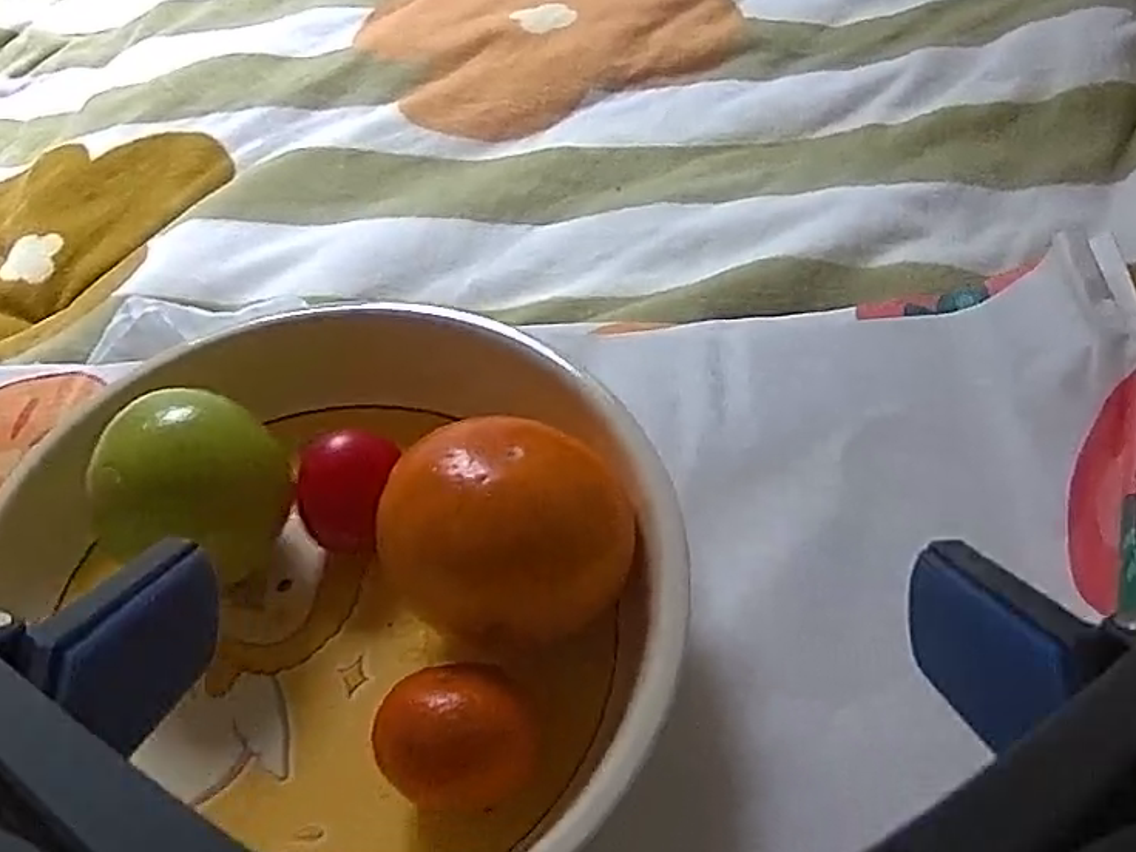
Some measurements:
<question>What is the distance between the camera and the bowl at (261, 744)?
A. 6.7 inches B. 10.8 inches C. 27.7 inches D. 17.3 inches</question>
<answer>B</answer>
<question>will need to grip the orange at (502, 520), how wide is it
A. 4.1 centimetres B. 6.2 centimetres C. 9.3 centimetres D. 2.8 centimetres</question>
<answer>B</answer>
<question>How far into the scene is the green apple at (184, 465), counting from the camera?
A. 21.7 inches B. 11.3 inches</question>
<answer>B</answer>
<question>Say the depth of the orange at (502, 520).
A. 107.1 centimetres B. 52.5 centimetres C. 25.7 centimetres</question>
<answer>C</answer>
